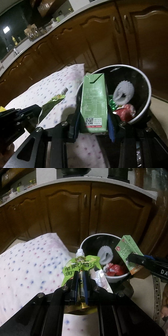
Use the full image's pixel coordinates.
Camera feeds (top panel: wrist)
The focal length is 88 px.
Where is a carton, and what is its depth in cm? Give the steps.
Pixel: (94, 105)
Edge pixels: (81, 103), (108, 103)
Apparent size = 108 − 81 = 27 px
Actual size ≈ 3.5 cm
Distance = focal length × actual size ÷ apparent size = 88 × 3.5 ÷ 27 = 11.4 cm
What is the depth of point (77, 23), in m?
0.616
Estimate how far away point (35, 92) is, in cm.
41.1
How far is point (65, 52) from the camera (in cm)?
122.0
